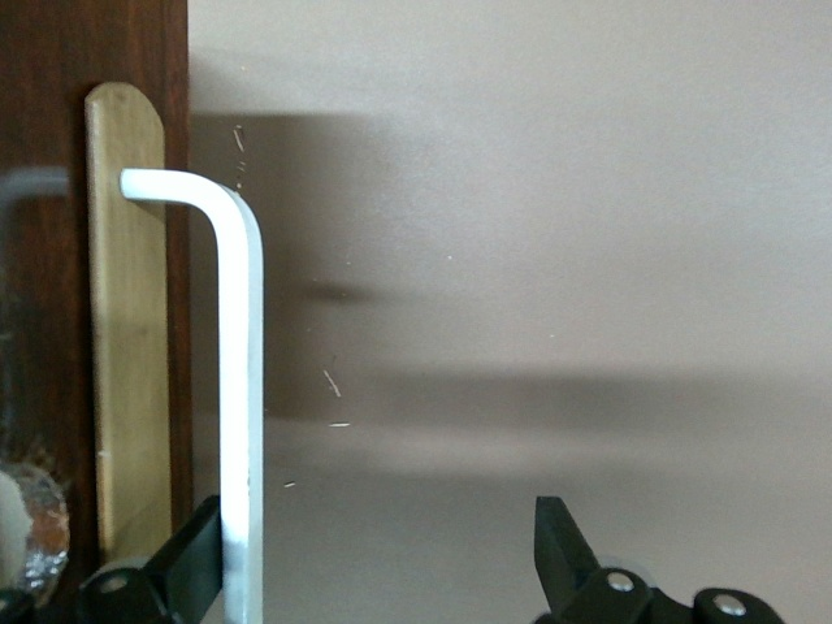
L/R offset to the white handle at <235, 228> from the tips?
1.4 in left.

